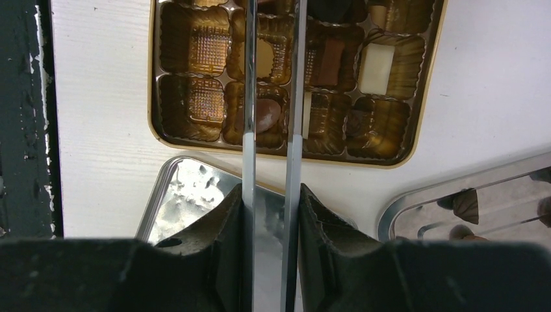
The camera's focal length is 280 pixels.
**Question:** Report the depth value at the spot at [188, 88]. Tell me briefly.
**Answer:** In this image, the depth of the spot at [188, 88] is roughly 19.2 cm.

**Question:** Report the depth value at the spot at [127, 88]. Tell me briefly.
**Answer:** In this image, the depth of the spot at [127, 88] is roughly 22.9 cm.

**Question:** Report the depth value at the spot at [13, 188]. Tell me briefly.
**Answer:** In this image, the depth of the spot at [13, 188] is roughly 24.2 cm.

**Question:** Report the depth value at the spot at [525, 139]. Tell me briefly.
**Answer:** In this image, the depth of the spot at [525, 139] is roughly 25.1 cm.

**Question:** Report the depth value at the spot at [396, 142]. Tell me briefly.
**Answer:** In this image, the depth of the spot at [396, 142] is roughly 20.1 cm.

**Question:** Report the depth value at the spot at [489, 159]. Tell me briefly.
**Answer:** In this image, the depth of the spot at [489, 159] is roughly 25.4 cm.

